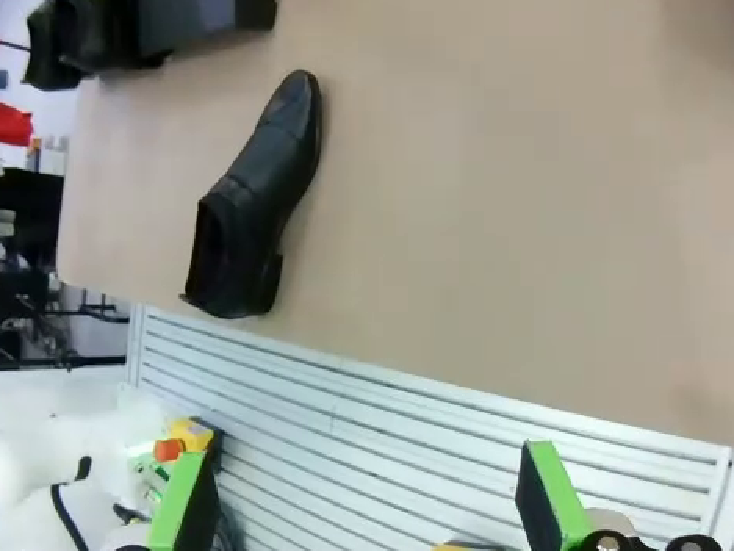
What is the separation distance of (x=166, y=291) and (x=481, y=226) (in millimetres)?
460

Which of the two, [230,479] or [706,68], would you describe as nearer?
[706,68]

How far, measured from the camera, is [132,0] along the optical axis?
27.69 inches

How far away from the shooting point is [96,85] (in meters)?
0.92

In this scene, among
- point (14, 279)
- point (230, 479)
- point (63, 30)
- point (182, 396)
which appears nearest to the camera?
point (63, 30)

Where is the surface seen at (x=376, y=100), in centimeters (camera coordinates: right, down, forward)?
(1.0, -17.5, 55.3)

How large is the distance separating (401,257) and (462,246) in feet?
0.21

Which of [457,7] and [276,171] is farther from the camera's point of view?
[276,171]

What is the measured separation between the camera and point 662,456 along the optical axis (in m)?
0.49

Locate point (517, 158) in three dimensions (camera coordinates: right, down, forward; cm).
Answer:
(12.7, -9.9, 46.4)

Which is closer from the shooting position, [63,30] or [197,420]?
[63,30]

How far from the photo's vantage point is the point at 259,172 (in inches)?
21.96

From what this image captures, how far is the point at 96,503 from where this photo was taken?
108.9cm

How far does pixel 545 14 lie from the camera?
0.45m

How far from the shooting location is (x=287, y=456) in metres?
0.79

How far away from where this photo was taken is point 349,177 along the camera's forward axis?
56.7 cm

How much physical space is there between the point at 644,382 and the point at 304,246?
1.190 ft

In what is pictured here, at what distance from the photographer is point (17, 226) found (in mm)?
1797

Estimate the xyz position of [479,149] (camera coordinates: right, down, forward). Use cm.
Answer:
(9.9, -11.1, 48.4)

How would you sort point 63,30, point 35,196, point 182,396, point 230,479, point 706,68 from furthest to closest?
1. point 35,196
2. point 182,396
3. point 230,479
4. point 63,30
5. point 706,68

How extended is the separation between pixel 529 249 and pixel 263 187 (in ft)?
0.87

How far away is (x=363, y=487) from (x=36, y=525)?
883 millimetres

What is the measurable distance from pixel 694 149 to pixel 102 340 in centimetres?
274.7
